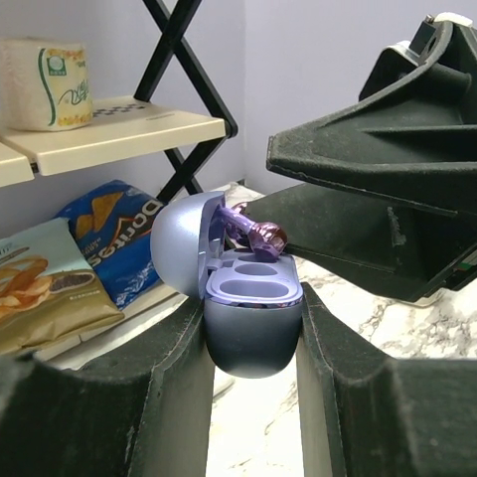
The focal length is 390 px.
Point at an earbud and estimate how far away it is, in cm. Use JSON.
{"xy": [265, 238], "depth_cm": 13.8}
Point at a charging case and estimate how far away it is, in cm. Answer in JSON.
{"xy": [252, 320], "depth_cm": 10.4}
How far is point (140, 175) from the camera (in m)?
0.746
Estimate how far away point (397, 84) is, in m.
0.141
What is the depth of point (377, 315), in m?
0.108
